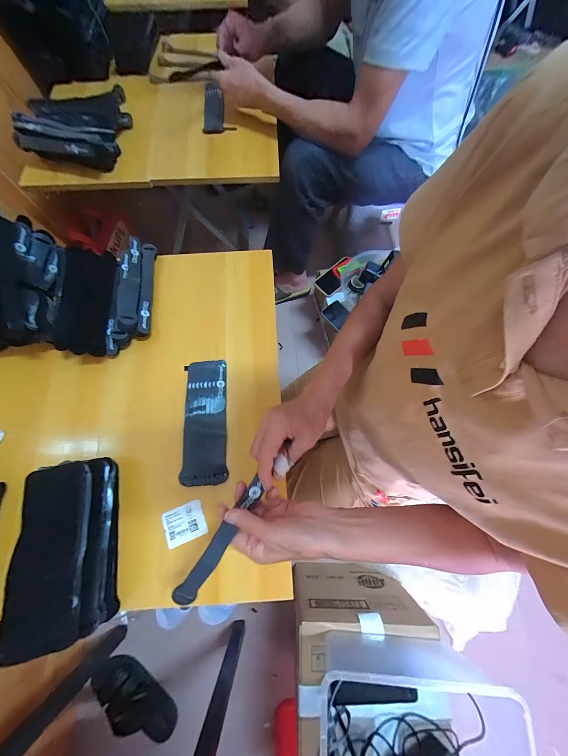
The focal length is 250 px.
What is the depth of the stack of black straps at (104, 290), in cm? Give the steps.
Edge pixels: (105, 252), (105, 356)
True span: about 18.6 cm
Span in pixels = 356 - 252 = 104 px
Distance = focal length * true span / span in pixels = 250 * 18.6 / 104 = 44.7 cm
